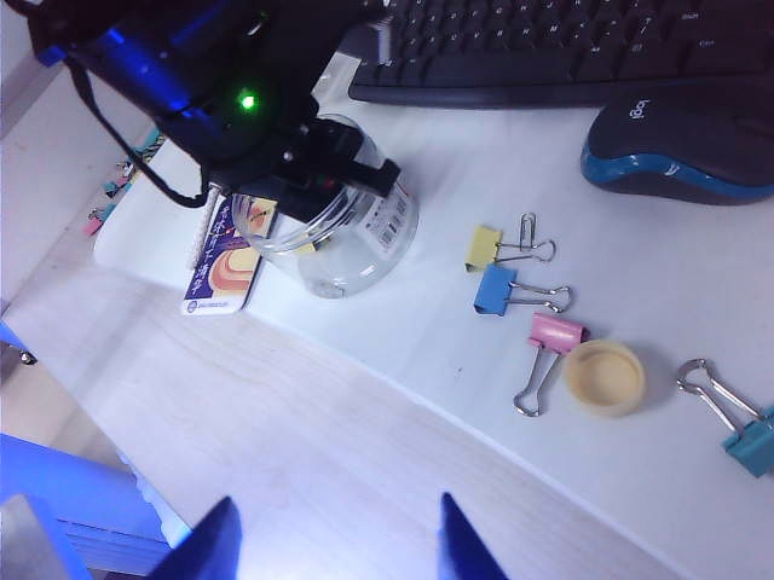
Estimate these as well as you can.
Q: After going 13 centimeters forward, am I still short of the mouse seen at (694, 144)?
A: yes
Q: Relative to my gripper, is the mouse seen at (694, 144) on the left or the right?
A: right
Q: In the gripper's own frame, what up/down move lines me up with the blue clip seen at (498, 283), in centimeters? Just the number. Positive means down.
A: 6.9
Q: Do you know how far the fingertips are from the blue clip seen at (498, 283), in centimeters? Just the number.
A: 21.1
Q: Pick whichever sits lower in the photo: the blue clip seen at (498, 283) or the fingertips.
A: the fingertips
